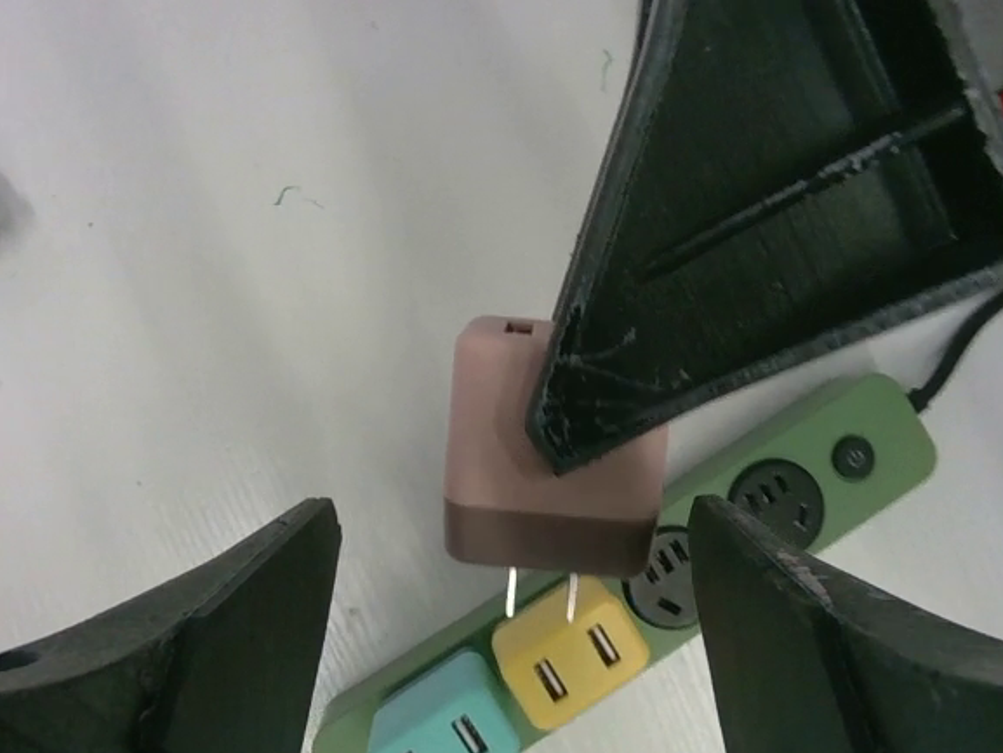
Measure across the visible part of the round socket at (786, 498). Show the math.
Physical span ≈ 3.4 cm
Endpoints: (747, 470), (822, 524)
Apparent span = √((822 - 747)² + (524 - 470)²) = 92 px
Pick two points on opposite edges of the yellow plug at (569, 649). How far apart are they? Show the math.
Physical span ≈ 3.9 cm
Endpoints: (510, 688), (626, 612)
Apparent span = √((626 - 510)² + (688 - 612)²) = 139 px
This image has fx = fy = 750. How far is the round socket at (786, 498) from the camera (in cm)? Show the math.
Depth = focal length · physical span / apparent span = 750 · 3.4 / 92 = 27.7 cm
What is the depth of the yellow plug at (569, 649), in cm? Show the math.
Depth = focal length · physical span / apparent span = 750 · 3.9 / 139 = 21.0 cm
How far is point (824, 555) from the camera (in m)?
0.30
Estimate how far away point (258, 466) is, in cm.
28.0
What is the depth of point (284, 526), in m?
0.12
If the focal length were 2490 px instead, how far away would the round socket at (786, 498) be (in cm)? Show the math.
Depth = focal length · physical span / apparent span = 2490 · 3.4 / 92 = 92.0 cm
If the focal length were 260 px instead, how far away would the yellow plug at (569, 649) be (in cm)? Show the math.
Depth = focal length · physical span / apparent span = 260 · 3.9 / 139 = 7.3 cm
